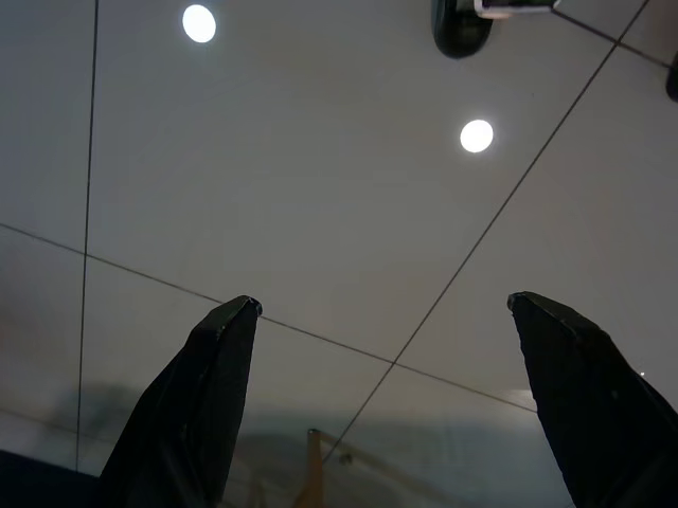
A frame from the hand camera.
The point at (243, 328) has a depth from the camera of 96 mm.
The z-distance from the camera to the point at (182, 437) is 64 mm.
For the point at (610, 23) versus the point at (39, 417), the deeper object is the point at (39, 417).
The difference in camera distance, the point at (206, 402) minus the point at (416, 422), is -823 mm.
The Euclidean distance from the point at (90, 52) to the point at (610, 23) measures 658 mm.
